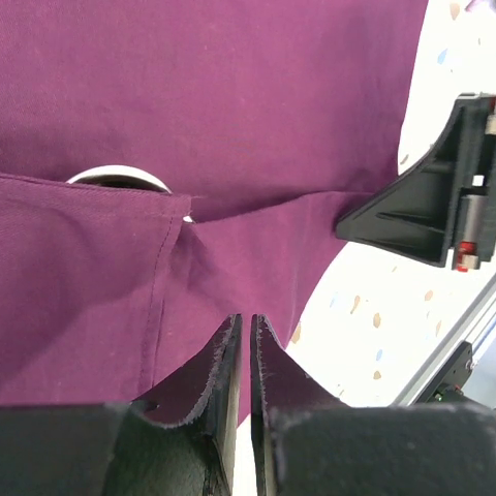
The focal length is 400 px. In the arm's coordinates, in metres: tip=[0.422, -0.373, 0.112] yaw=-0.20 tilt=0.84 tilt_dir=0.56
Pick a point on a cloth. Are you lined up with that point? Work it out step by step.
Cloth: pixel (75, 291)
Spot straight below the gripper: (175, 274)
Gap right in the picture ≈ -0.047 m
Gap up in the picture ≈ 0.008 m (measured parallel to the ground, though from here the point appears below the landing spot)
Picture right, in the arm's axes = (cos(yaw), sin(yaw)) = (cos(-0.20), sin(-0.20)) = (0.980, -0.199)
Picture up, in the arm's axes = (-sin(yaw), cos(yaw)) = (0.199, 0.980)
Move = gap right × picture right + gap up × picture up = -0.047 × (0.980, -0.199) + 0.008 × (0.199, 0.980) = (-0.044, 0.017) m
Target = tip + move = (0.422, -0.373) + (-0.044, 0.017) = (0.378, -0.356) m
Length of the move = √((-0.044)² + 0.017²) = 0.047 m
Lined up (within 0.02 m)? 0.047 ≥ 0.02, so no
